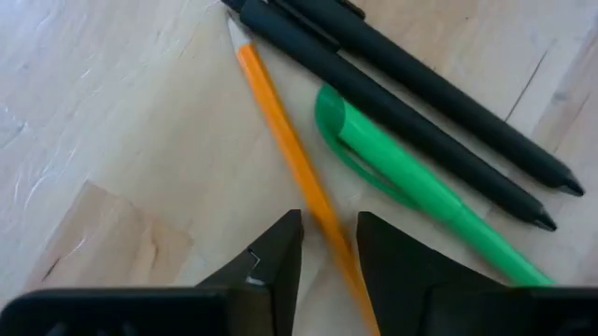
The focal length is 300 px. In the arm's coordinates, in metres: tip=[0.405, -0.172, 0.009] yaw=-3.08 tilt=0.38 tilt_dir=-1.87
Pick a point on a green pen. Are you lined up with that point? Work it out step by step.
Green pen: pixel (412, 182)
Where the gripper would land: (329, 224)
Gap right in the picture ≈ 0.023 m
Gap up in the picture ≈ 0.016 m
Picture right, in the arm's axes = (cos(yaw), sin(yaw)) = (cos(-3.08), sin(-3.08)) = (-0.998, -0.062)
Picture up, in the arm's axes = (-sin(yaw), cos(yaw)) = (0.062, -0.998)
Move = gap right × picture right + gap up × picture up = 0.023 × (-0.998, -0.062) + 0.016 × (0.062, -0.998) = (-0.022, -0.017) m
New position = tip + move = (0.405, -0.172) + (-0.022, -0.017) = (0.383, -0.189) m
Length of the move = √((-0.022)² + (-0.017)²) = 0.028 m
Lined up (within 0.02 m)? 0.028 ≥ 0.02, so no
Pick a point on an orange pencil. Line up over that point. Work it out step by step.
Orange pencil: pixel (281, 131)
Where the gripper would land: (329, 224)
Gap right in the picture ≈ -0.018 m
Gap up in the picture ≈ 0.033 m
Picture right, in the arm's axes = (cos(yaw), sin(yaw)) = (cos(-3.08), sin(-3.08)) = (-0.998, -0.062)
Picture up, in the arm's axes = (-sin(yaw), cos(yaw)) = (0.062, -0.998)
Move = gap right × picture right + gap up × picture up = -0.018 × (-0.998, -0.062) + 0.033 × (0.062, -0.998) = (0.020, -0.032) m
New position = tip + move = (0.405, -0.172) + (0.020, -0.032) = (0.425, -0.204) m
Length of the move = √(0.020² + (-0.032)²) = 0.038 m
Already lined up (within 0.02 m)? 0.038 ≥ 0.02, so no
